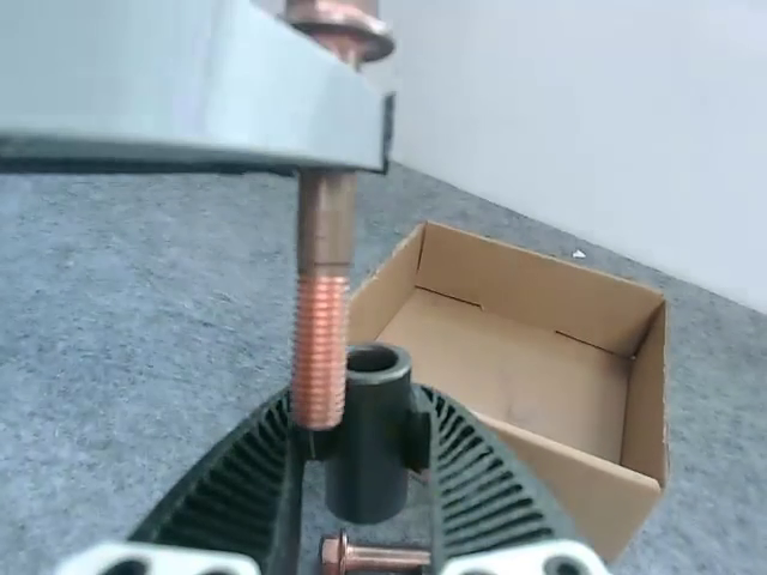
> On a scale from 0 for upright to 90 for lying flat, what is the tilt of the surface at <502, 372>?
approximately 89 degrees
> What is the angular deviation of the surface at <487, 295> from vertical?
approximately 1 degree
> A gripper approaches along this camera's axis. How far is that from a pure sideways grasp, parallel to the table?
approximately 34 degrees
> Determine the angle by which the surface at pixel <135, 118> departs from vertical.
approximately 20 degrees
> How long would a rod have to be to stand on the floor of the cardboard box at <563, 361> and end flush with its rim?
approximately 5.0 cm
